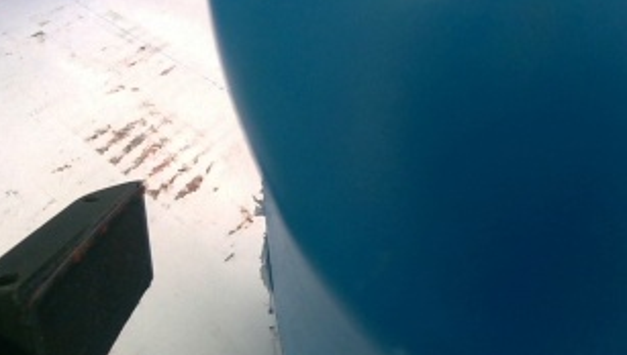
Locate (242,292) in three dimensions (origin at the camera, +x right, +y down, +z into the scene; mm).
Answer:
(-29, 47, 181)

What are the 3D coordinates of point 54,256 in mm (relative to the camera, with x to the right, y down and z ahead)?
(-42, 13, 72)

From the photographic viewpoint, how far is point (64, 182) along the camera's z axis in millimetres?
216

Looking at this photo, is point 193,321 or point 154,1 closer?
point 193,321

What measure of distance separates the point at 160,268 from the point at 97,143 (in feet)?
0.287

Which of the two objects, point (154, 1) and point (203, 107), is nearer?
point (203, 107)

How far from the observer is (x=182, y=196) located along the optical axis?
21.2 cm

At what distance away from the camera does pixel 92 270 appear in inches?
3.12

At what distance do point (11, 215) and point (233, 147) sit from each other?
0.108 m

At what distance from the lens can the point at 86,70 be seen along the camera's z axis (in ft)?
0.895

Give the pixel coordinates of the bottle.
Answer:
(511, 151)

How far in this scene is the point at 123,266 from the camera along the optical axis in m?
0.090

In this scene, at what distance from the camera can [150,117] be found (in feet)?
0.808

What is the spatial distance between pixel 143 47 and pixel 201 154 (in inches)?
4.23

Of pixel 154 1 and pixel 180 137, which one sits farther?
pixel 154 1

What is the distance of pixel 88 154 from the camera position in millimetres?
229

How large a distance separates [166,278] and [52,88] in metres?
0.154

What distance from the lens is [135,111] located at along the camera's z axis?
0.818 feet
